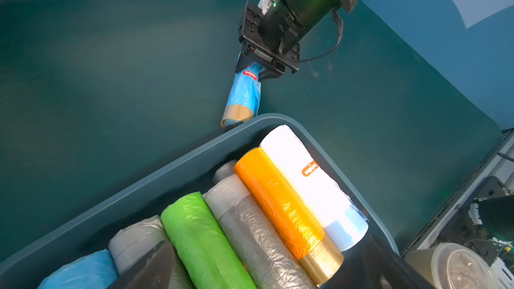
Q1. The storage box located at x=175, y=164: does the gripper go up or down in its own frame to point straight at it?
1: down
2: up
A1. 1: down

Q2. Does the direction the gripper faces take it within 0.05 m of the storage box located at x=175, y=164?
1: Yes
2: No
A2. 2: No

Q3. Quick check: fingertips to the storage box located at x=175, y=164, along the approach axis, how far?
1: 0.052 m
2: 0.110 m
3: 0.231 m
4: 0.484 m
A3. 2: 0.110 m

